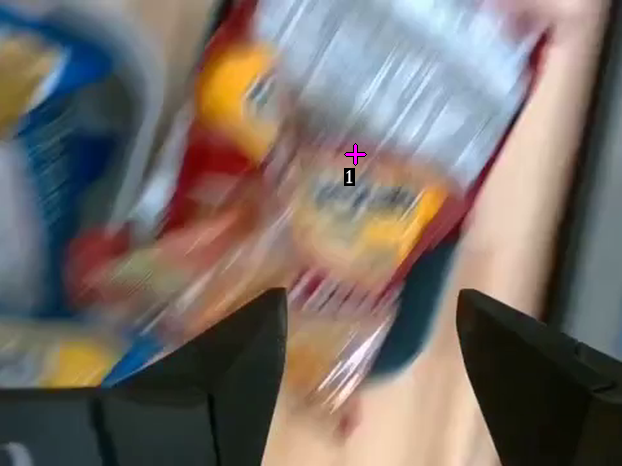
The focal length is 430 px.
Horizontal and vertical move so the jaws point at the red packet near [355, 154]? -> 0.4 centimeters left / 3.1 centimeters up.
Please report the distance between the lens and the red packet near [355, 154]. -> 14.5 centimeters.
